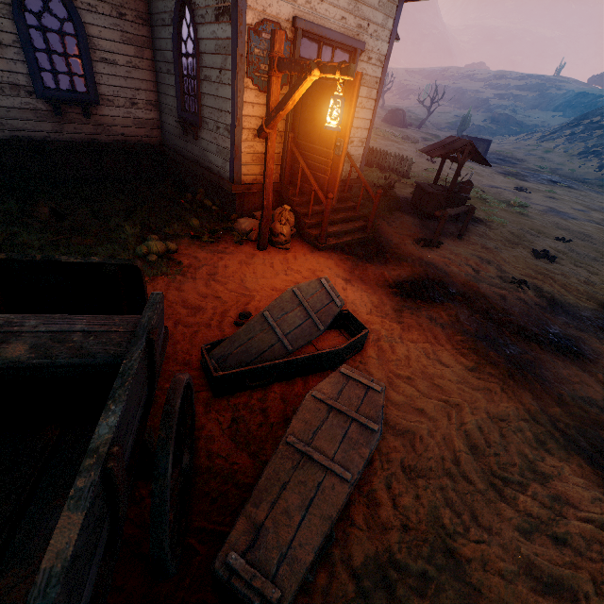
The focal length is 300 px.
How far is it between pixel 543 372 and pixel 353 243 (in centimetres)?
435

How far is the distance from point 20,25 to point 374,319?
8.84 m

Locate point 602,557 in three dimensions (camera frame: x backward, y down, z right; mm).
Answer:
(-2268, 1917, 2257)

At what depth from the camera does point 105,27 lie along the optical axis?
671cm

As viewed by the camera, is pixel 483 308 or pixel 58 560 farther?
pixel 483 308

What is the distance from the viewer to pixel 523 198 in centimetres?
1552

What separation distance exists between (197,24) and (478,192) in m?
13.7

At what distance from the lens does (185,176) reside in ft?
27.0

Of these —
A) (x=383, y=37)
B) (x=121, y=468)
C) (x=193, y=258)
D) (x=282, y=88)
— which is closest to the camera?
(x=121, y=468)

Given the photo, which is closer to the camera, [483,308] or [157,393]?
[157,393]

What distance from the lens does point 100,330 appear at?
1566mm

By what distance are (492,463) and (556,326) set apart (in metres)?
3.75

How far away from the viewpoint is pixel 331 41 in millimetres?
5984

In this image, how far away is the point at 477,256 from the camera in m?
7.69

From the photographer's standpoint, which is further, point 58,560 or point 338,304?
point 338,304

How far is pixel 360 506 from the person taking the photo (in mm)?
2426

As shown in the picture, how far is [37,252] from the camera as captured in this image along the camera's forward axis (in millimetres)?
4820

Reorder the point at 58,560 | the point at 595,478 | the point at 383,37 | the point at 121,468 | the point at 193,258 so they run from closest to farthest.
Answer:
the point at 58,560, the point at 121,468, the point at 595,478, the point at 193,258, the point at 383,37

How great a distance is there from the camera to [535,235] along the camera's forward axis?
1009cm

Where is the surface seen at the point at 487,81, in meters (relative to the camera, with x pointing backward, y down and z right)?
(-72.75, -53.08, 44.67)

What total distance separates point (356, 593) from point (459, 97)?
90.3 meters

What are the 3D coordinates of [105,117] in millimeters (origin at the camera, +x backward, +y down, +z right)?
(-7480, -4570, -4874)

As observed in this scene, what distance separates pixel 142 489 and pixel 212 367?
109 centimetres
